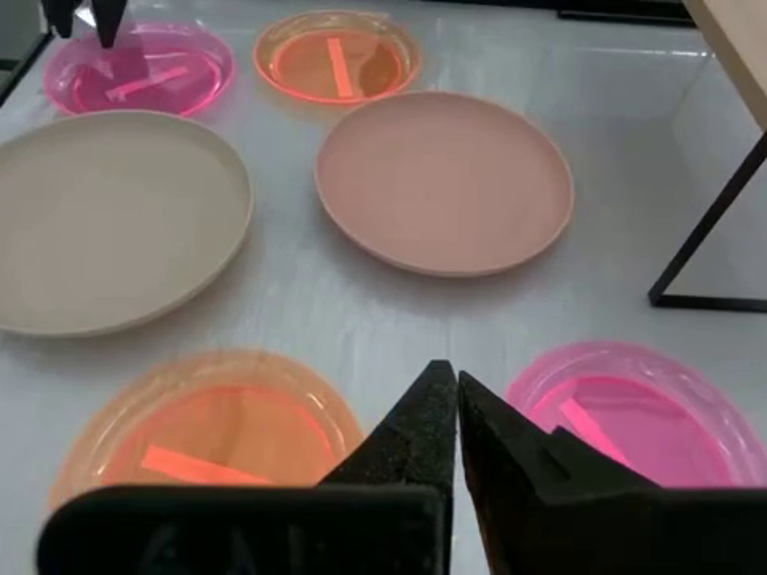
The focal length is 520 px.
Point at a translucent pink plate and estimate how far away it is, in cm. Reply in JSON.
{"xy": [606, 390], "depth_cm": 31.4}
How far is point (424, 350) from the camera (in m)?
0.324
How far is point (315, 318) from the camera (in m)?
0.332
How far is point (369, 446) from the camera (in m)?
0.069
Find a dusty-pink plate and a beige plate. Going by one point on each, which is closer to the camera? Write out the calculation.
Dusty-pink plate: pixel (446, 178), depth ≈ 40.9 cm
Beige plate: pixel (91, 224), depth ≈ 35.1 cm
Depths: 35.1 < 40.9
Answer: beige plate
